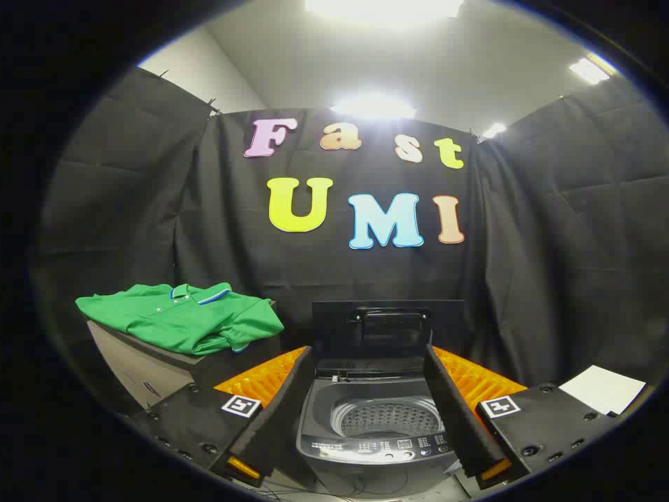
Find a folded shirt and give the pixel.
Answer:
(182, 316)

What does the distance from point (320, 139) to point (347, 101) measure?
187.3 cm

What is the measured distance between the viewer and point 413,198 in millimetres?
1106

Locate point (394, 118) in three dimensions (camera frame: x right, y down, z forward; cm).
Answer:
(33.7, -99.3, 121.4)

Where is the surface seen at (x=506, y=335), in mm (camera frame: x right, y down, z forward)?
(780, 449, 764)

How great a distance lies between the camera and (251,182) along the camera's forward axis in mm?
1077

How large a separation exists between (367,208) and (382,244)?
0.218m

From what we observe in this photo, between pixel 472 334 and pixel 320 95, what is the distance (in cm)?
320.5

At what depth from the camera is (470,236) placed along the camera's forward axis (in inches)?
43.55

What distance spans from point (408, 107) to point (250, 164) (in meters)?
2.366

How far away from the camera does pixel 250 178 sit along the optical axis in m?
1.077

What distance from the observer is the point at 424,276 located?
3.498ft

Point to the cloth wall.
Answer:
(585,230)

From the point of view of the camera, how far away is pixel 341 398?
485 millimetres

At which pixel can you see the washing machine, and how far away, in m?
[377, 425], 0.434 m

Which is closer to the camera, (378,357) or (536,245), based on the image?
(378,357)

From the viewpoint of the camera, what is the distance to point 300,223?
3.561 feet

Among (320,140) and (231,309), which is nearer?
(231,309)

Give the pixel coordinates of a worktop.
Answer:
(145, 370)

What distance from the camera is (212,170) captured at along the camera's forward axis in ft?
3.335

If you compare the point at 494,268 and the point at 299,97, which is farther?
the point at 299,97
